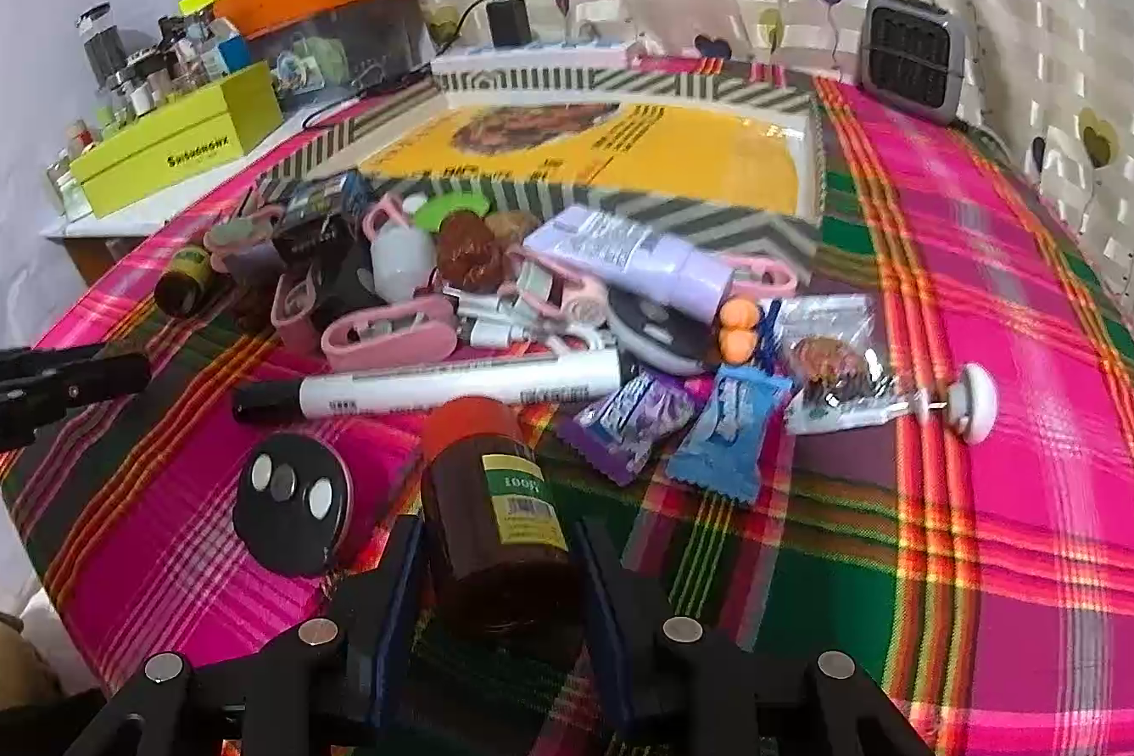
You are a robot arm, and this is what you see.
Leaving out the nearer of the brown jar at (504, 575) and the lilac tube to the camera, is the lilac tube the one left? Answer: yes
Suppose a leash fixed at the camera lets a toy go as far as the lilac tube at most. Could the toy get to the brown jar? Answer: yes
